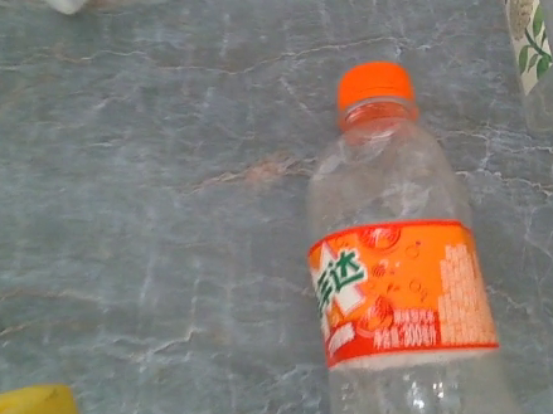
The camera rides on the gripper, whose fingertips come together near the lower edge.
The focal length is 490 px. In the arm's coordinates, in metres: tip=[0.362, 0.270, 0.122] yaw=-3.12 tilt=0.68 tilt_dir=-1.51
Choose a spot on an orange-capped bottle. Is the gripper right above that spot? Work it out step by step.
Orange-capped bottle: at (403, 302)
Going straight down, the gripper lands at: (328, 378)
Error right in the picture: about 0.022 m
Error up in the picture: about 0.023 m
Picture right, in the arm's axes = (cos(yaw), sin(yaw)) = (cos(-3.12), sin(-3.12)) = (-1.000, -0.022)
Picture up, in the arm's axes = (-sin(yaw), cos(yaw)) = (0.022, -1.000)
Move = error right * picture right + error up * picture up = 0.022 * (-1.000, -0.022) + 0.023 * (0.022, -1.000) = (-0.021, -0.023) m
Target = tip + move = (0.362, 0.270) + (-0.021, -0.023) = (0.341, 0.247) m
Length of the move = sqrt((-0.021)^2 + (-0.023)^2) = 0.031 m
Lined up (within 0.02 m)? 0.031 >= 0.02, so no
